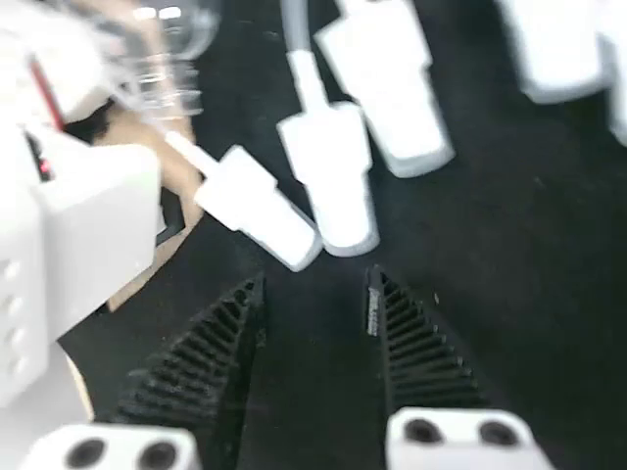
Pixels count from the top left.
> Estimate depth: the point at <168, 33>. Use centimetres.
13.5 cm
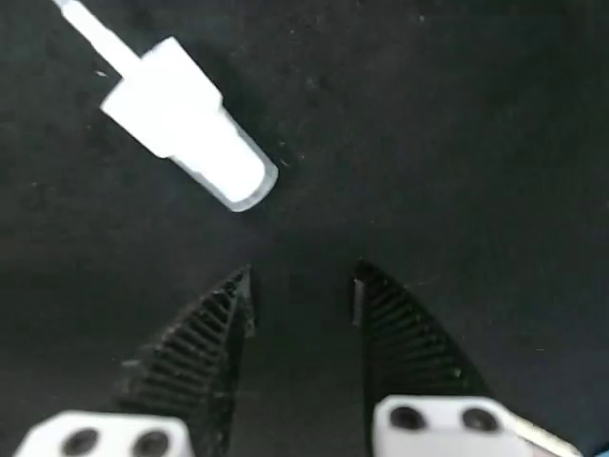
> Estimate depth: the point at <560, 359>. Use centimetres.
18.3 cm
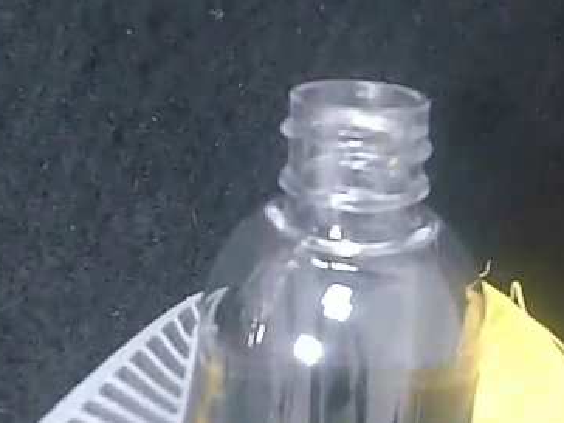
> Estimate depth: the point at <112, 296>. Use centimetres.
15.4 cm
